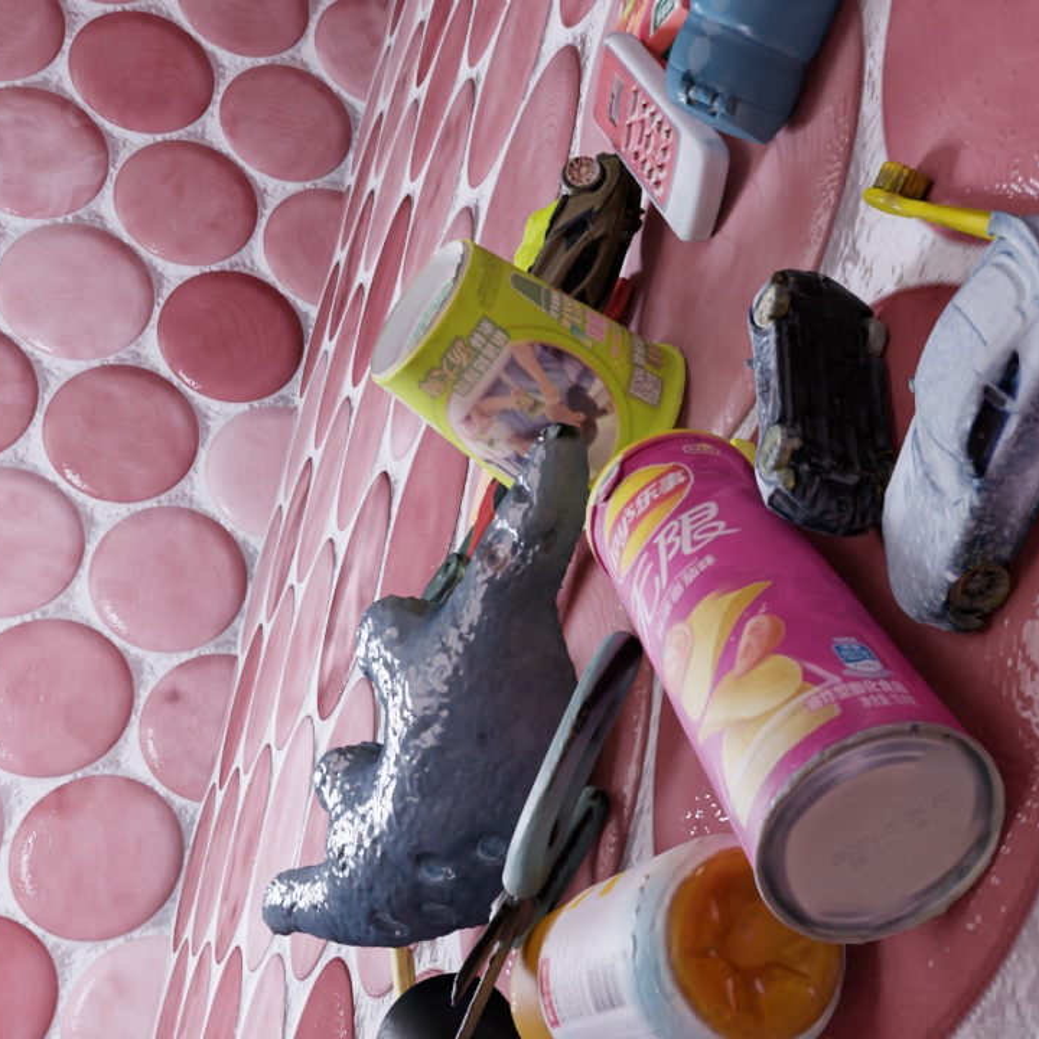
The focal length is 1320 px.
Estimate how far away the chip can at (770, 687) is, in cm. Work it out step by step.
Edge pixels: (666, 431), (912, 930)
True span across the view ≈ 17.9 cm
Span in the image = √((912 - 666)² + (930 - 431)²) = 556 px
Distance from the camera = focal length · true span / span in the image = 1320 · 17.9 / 556 = 42.5 cm
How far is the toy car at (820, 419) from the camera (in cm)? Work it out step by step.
Edge pixels: (815, 273), (829, 536)
True span across the view ≈ 9.1 cm
Span in the image = √((829 - 815)² + (536 - 273)²) = 263 px
Distance from the camera = focal length · true span / span in the image = 1320 · 9.1 / 263 = 45.7 cm
